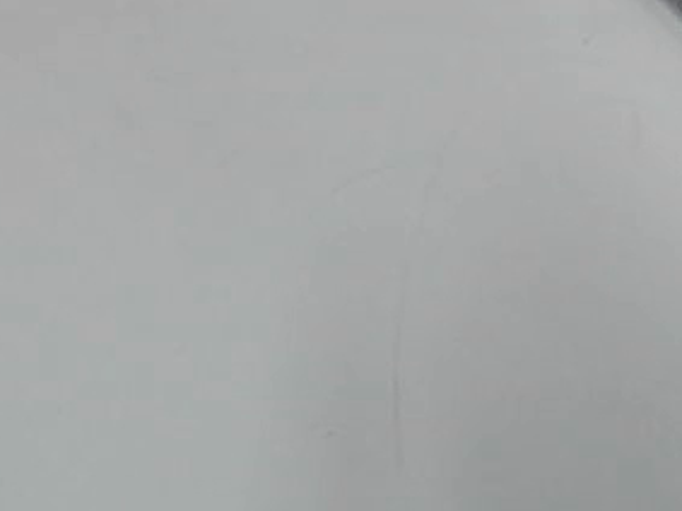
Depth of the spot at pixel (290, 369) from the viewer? 16.2in.
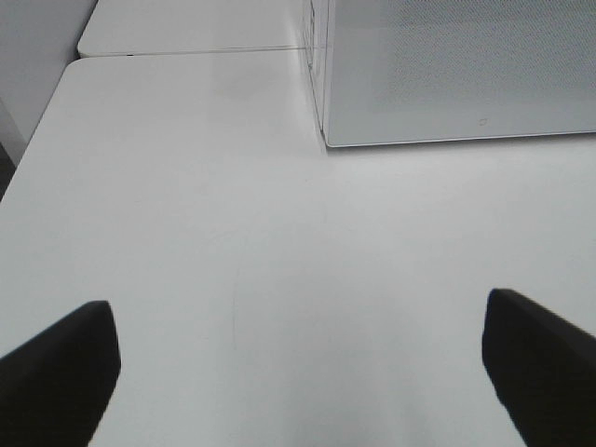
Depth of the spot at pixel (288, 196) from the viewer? 18.9in.
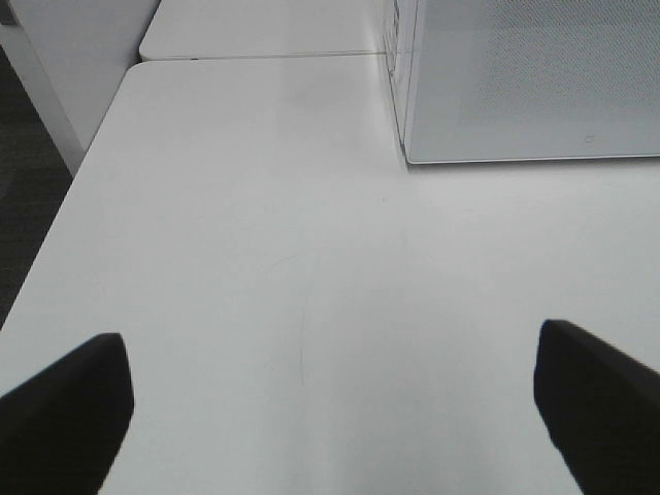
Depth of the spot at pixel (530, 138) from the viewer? 19.6in.
